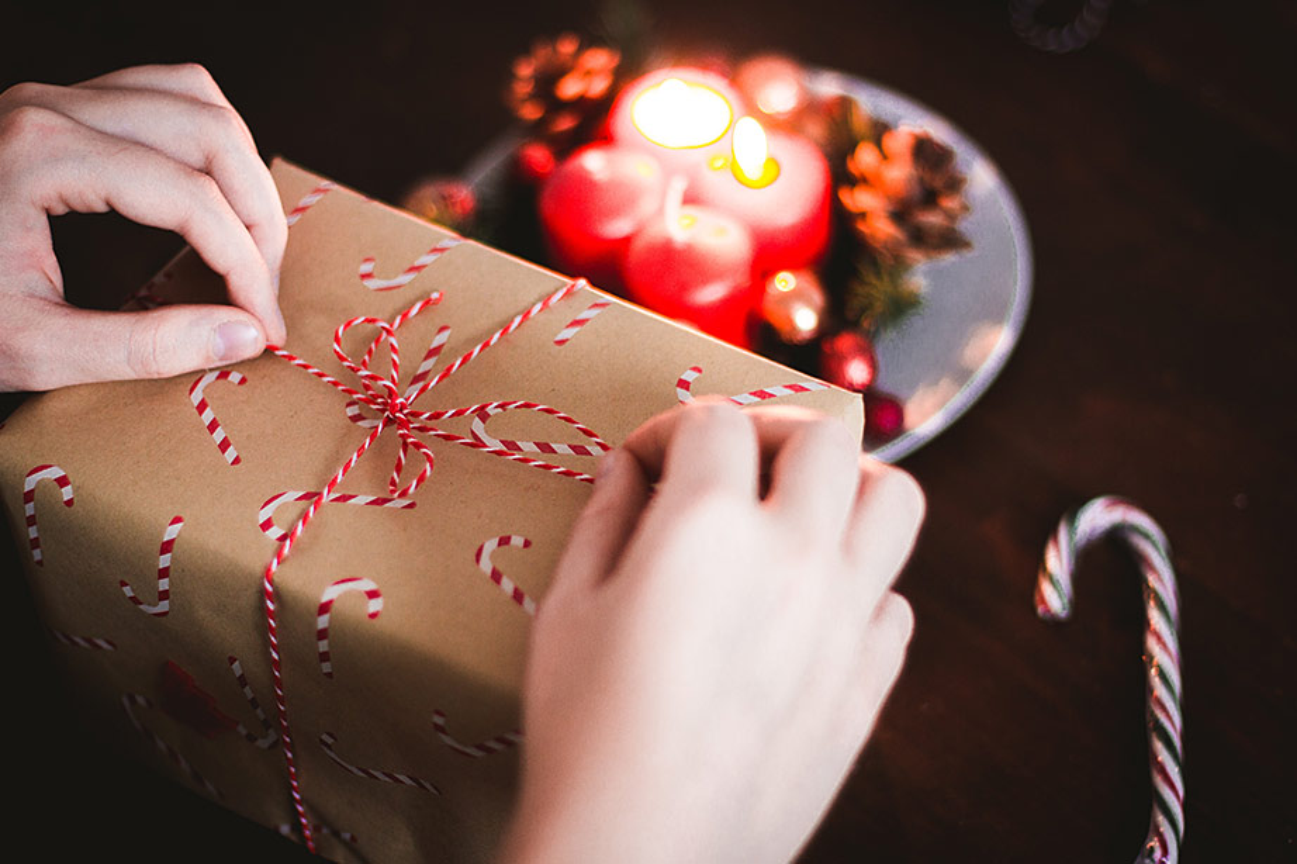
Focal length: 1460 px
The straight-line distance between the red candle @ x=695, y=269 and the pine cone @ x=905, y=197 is 10 centimeters.
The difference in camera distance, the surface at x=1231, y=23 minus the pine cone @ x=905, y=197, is 16 centimeters.
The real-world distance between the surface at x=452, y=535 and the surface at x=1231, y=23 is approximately 53 centimeters.
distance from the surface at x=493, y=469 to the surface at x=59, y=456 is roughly 13 centimeters
